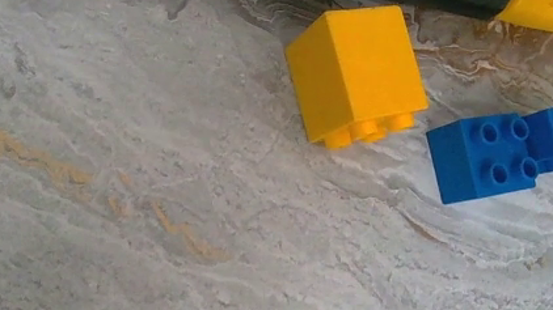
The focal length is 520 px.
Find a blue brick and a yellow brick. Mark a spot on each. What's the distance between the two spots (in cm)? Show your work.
Blue brick: at (481, 160), depth ≈ 19.8 cm
Yellow brick: at (354, 71), depth ≈ 17.0 cm
Difference across the image ≈ 6.3 cm
Depth difference = 19.8 - 17.0 = 2.8 cm
Distance = √(difference across the image² + depth difference²) = √(6.3² + 2.8²) = 6.9 cm
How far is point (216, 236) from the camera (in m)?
0.179
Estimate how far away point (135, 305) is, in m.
0.167
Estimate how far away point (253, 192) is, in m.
0.186
